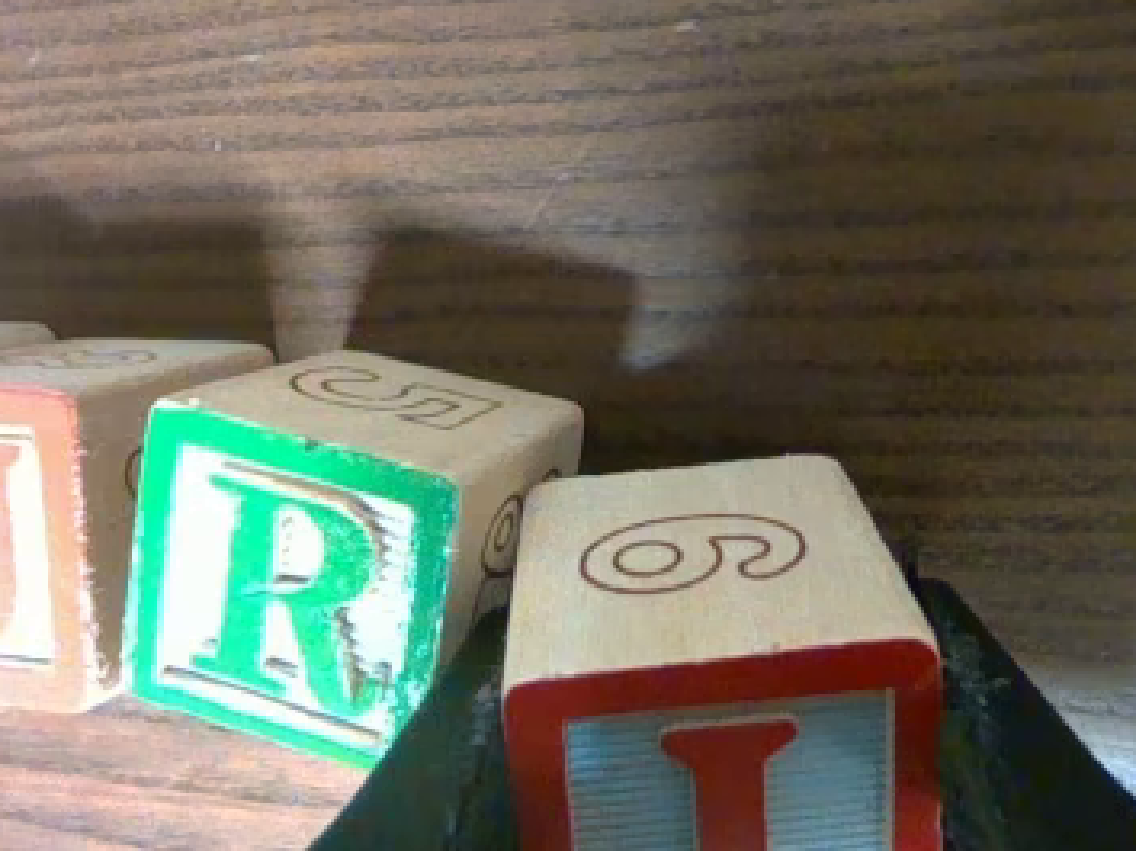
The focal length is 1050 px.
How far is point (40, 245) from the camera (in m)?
0.125
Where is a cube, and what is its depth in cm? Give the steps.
Pixel: (720, 656)
Edges: (505, 675), (938, 675)
Size in the image = 938 − 505 = 433 px
Actual size ≈ 3.0 cm
Distance = focal length × actual size ÷ size in the image = 1050 × 3.0 ÷ 433 = 7.3 cm
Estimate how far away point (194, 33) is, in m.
0.117
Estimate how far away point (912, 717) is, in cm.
7.2
